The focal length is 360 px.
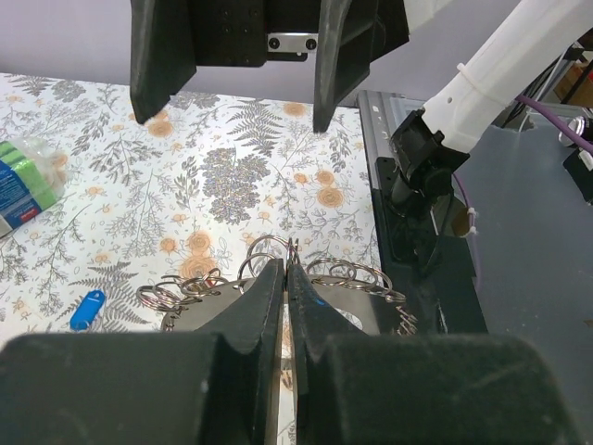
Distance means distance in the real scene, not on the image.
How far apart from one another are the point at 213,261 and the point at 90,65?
0.488 metres

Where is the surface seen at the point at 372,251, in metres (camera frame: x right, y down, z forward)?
(0.113, 0.035, 0.496)

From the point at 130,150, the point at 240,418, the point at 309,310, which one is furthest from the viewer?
the point at 130,150

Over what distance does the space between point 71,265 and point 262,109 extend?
403 mm

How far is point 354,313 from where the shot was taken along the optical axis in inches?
17.32

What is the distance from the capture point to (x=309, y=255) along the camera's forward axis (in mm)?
483

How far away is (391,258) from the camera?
0.491 meters

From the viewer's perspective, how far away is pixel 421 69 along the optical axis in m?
0.687

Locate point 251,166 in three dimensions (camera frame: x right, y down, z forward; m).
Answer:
(-0.059, -0.093, 0.571)

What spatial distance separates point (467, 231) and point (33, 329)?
569mm

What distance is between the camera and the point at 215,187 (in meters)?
0.536

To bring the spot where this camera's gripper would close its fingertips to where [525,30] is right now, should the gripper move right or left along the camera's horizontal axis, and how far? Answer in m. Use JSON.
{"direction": "right", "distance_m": 0.214}

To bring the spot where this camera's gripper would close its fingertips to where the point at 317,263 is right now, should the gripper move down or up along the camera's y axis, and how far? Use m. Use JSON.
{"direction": "down", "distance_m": 0.031}

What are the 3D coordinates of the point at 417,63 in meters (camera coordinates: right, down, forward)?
(0.241, -0.304, 0.677)

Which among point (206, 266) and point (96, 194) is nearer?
point (206, 266)

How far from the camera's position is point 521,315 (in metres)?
0.460

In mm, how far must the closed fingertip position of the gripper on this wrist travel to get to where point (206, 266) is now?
327

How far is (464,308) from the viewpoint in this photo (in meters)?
0.457

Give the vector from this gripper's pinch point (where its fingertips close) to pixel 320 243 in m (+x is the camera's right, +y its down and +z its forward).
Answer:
(0.043, 0.006, 0.347)

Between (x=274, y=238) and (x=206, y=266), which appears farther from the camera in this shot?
(x=274, y=238)

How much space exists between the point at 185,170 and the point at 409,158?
12.68 inches

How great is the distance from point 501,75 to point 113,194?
0.493m

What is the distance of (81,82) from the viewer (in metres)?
0.656

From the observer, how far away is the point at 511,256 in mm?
516

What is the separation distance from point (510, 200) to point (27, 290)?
692 millimetres

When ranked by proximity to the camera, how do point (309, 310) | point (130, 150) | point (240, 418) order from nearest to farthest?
point (240, 418) < point (309, 310) < point (130, 150)

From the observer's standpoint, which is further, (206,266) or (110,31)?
(110,31)
